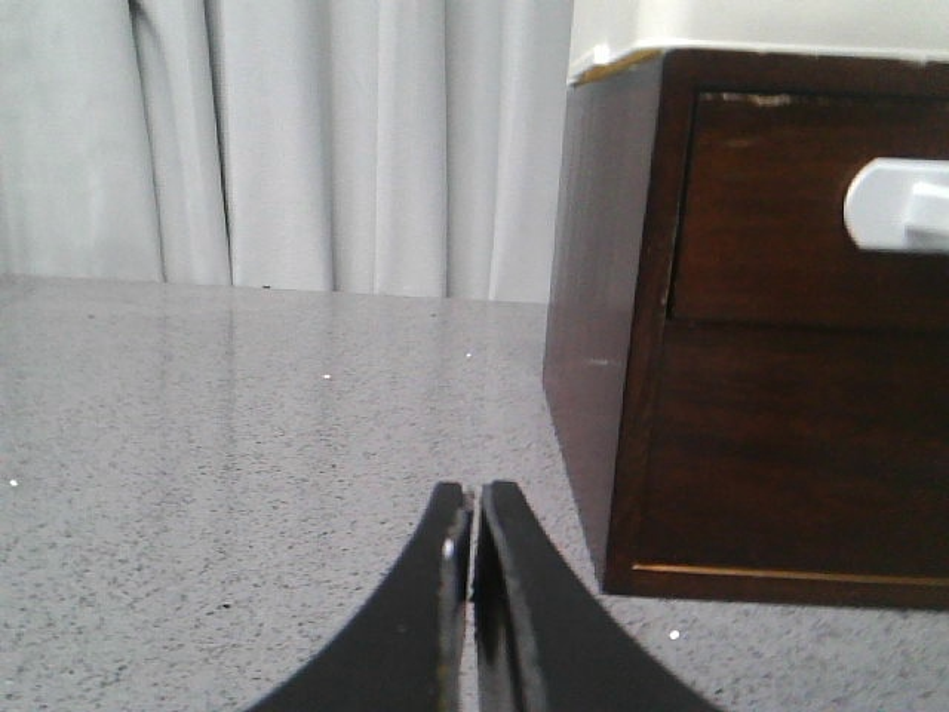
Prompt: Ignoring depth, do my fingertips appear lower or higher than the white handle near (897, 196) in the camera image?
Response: lower

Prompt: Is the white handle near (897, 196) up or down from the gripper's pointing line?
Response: up

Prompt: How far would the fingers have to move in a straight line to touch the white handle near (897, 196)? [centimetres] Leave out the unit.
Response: 21.9

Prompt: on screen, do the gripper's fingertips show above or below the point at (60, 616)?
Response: above

